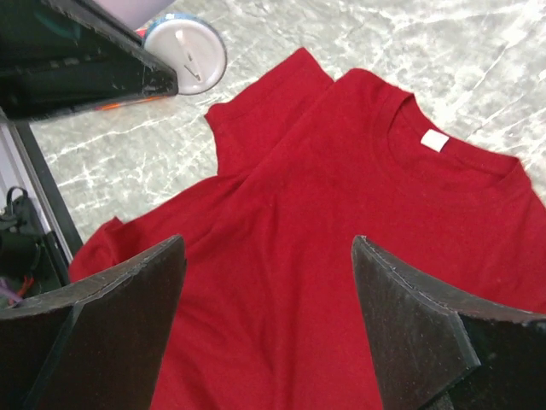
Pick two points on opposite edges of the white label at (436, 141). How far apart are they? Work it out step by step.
Physical size ≈ 2.6 cm
Edge pixels: (424, 135), (444, 145)
Apparent size = sqrt((444 - 424)^2 + (145 - 135)^2) = 22 px
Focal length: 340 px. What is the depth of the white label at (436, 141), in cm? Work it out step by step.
Distance = focal length * physical size / apparent size = 340 * 2.6 / 22 = 40.2 cm
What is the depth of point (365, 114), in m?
0.426
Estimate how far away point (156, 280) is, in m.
0.115
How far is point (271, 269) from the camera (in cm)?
39.5
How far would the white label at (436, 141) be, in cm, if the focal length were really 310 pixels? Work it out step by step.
Distance = focal length * physical size / apparent size = 310 * 2.6 / 22 = 36.6 cm
